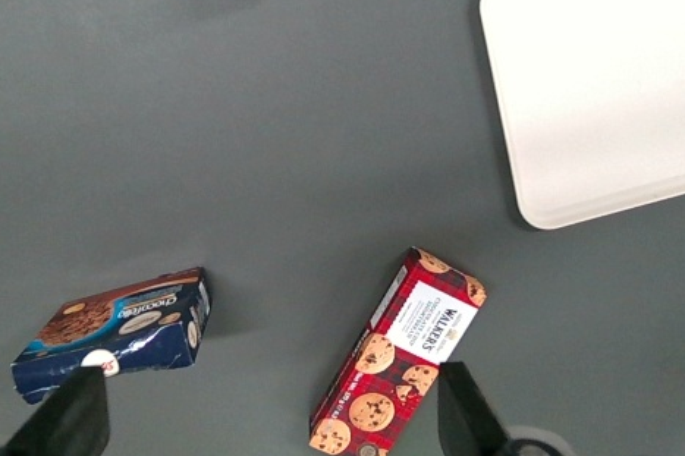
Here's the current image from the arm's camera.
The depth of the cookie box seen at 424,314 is 564mm.
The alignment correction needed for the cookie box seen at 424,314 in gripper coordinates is 128mm right and 144mm down.
